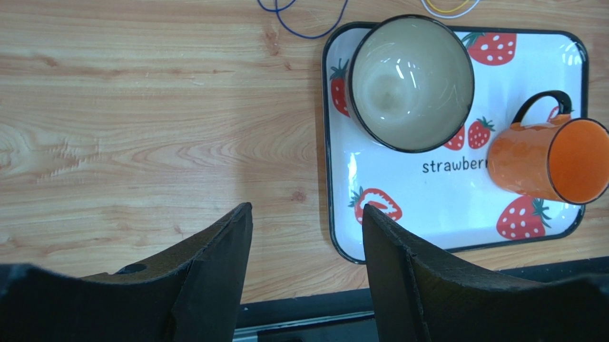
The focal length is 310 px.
Because of the mug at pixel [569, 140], which side of the frame is the risky lane, left or right?
[A] left
[B] right
[B]
In photo terms, if a rope tied to the tray at pixel [443, 200] is pulled leftwards, does the tray at pixel [443, 200] move toward the centre or away from the centre?
[A] away from the centre
[B] toward the centre
[B]
Suppose the mug moved straight down the image without any sideways drift. Would it end up in the left half of the frame?
[A] no
[B] yes
[A]
